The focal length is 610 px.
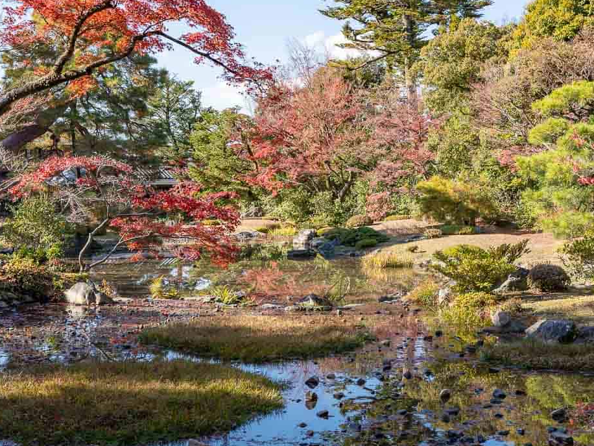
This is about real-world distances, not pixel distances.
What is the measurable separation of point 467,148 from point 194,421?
23.7 meters

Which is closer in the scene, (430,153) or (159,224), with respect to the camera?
(159,224)

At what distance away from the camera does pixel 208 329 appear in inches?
430

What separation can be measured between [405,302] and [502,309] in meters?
2.86

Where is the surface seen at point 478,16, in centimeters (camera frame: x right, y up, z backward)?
(1161, 1324, -3804)

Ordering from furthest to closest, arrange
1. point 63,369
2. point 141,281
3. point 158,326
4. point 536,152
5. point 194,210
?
point 536,152
point 141,281
point 194,210
point 158,326
point 63,369

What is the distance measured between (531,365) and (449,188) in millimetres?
16020

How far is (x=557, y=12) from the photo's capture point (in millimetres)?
27084

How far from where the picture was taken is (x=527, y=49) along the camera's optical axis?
83.1 ft

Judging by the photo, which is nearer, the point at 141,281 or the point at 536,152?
the point at 141,281

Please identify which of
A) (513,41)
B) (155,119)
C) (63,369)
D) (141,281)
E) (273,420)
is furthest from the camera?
(155,119)

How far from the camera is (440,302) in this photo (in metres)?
13.3

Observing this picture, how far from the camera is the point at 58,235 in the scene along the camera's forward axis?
18064 mm

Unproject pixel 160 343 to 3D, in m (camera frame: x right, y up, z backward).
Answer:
(-2.19, -1.96, -10.38)

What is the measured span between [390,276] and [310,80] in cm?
1725

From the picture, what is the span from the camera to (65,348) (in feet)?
32.9

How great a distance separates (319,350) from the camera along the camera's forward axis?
969 centimetres

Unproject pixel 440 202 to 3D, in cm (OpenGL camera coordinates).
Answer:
(577, 81, -2420)

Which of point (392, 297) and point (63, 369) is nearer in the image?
point (63, 369)

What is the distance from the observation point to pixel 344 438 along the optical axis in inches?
237

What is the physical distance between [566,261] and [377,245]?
10063 mm

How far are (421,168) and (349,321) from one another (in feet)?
60.6

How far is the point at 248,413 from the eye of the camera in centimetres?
674
